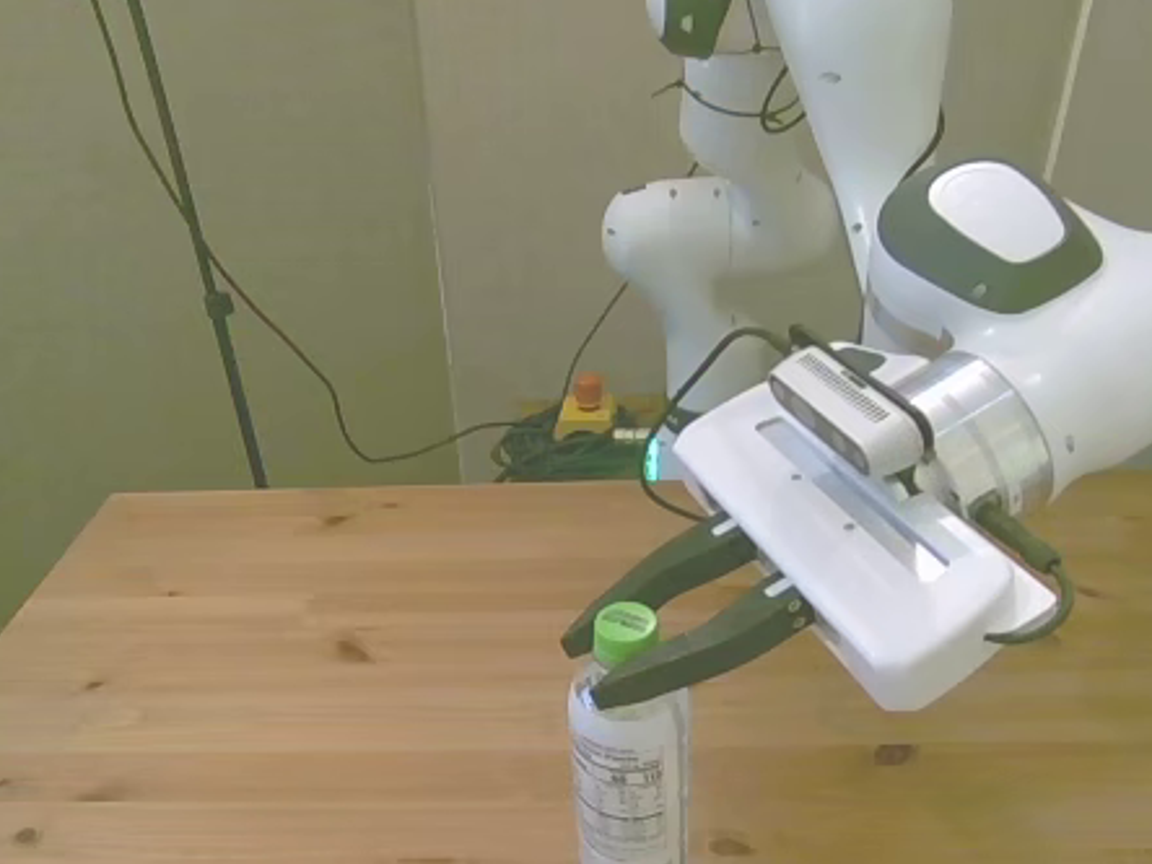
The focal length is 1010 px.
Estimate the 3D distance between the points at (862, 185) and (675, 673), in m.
0.37
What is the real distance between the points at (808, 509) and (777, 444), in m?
0.06
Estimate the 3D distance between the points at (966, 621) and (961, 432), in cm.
9.2
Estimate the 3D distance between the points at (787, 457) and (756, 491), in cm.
2.8
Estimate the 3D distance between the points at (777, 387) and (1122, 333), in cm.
15.6
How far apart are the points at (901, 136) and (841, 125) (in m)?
0.04
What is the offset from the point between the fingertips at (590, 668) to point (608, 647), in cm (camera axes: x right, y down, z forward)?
0.9, -0.8, 1.7
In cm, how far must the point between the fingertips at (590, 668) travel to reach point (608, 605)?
3.1
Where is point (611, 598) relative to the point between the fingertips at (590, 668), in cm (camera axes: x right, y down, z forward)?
1.0, -3.2, 1.1
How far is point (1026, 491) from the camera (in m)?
0.45
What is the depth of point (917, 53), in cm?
60.3
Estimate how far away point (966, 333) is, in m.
0.47
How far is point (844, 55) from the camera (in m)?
0.61
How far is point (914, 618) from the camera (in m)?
0.40
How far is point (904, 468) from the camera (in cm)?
45.0
